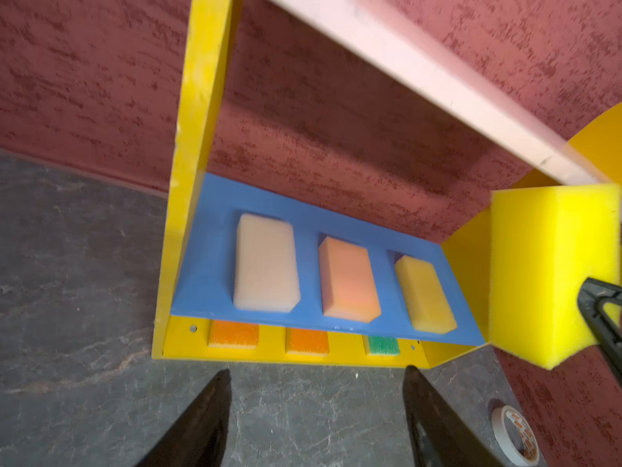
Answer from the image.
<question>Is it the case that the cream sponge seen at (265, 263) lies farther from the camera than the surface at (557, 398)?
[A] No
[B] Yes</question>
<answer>[A] No</answer>
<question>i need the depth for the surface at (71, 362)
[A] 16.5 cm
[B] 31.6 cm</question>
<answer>[B] 31.6 cm</answer>
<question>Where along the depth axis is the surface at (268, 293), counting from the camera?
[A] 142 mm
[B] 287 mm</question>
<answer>[B] 287 mm</answer>
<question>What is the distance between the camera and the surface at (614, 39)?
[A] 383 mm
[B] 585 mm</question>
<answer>[A] 383 mm</answer>
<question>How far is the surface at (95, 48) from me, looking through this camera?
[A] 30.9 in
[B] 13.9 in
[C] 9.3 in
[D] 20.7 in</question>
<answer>[B] 13.9 in</answer>
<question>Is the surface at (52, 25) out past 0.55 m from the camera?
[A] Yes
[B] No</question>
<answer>[B] No</answer>
